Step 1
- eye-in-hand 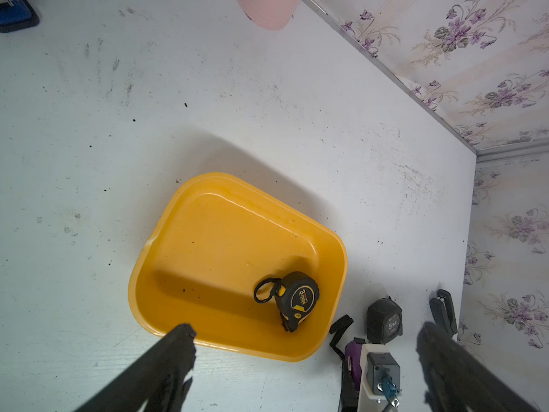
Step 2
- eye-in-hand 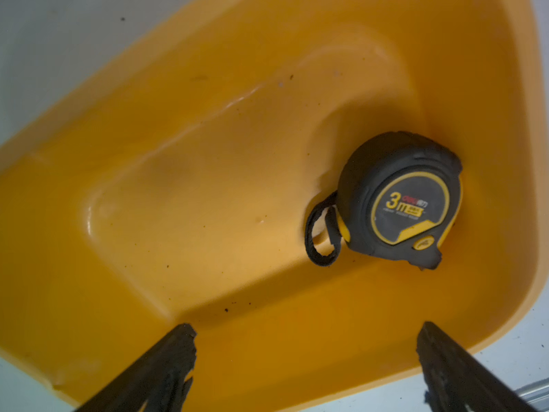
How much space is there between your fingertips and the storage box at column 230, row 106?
Roughly 0.110 meters.
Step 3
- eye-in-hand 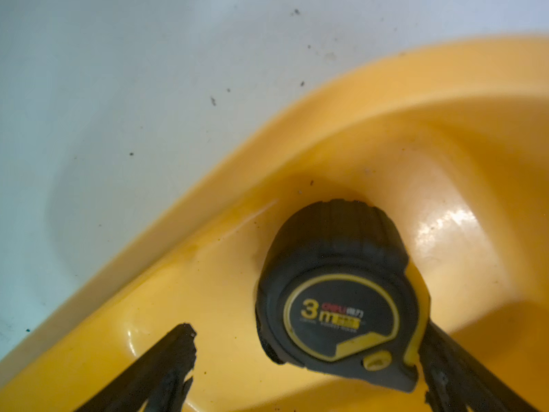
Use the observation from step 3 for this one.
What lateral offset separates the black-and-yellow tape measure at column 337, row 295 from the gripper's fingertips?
Right: 0.011 meters.
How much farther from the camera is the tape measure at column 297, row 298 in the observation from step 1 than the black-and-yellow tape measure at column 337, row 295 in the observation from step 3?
0.250 meters.
